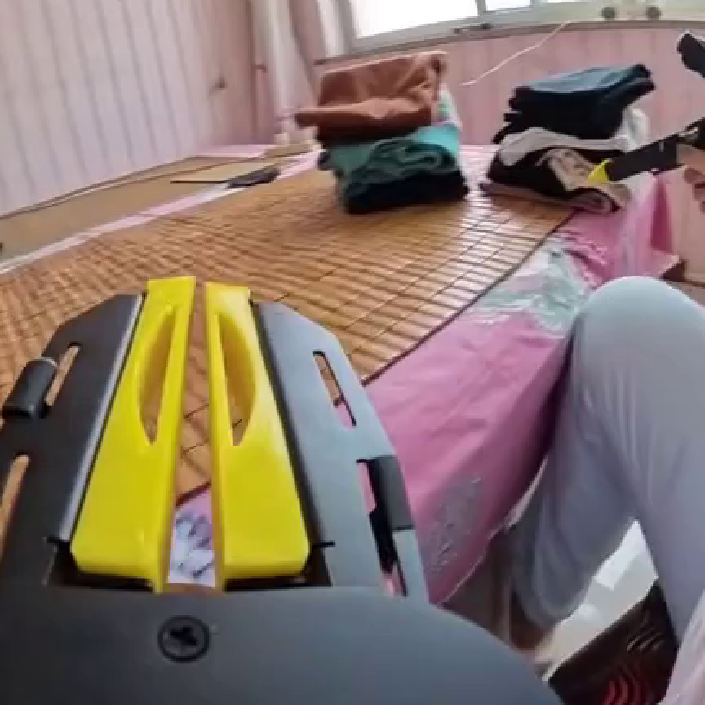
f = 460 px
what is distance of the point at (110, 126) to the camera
2.24 m from the camera.
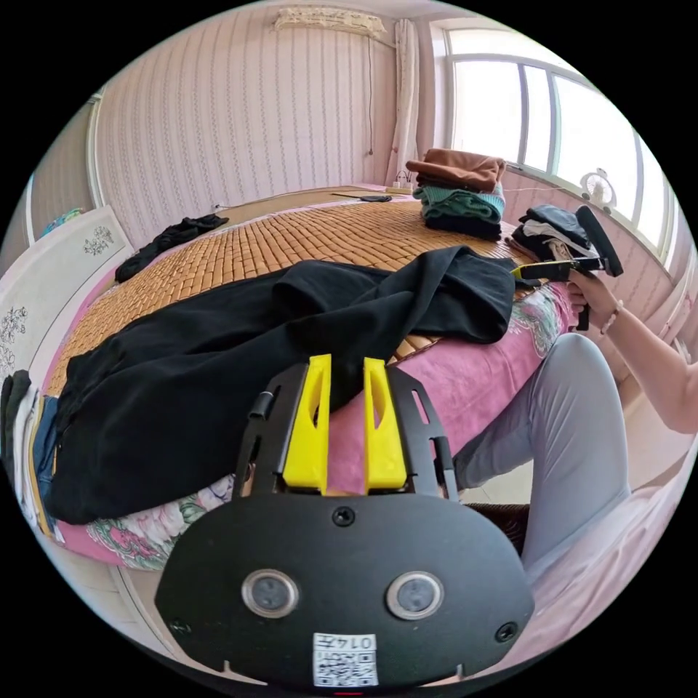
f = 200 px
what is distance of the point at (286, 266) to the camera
0.46 m from the camera.
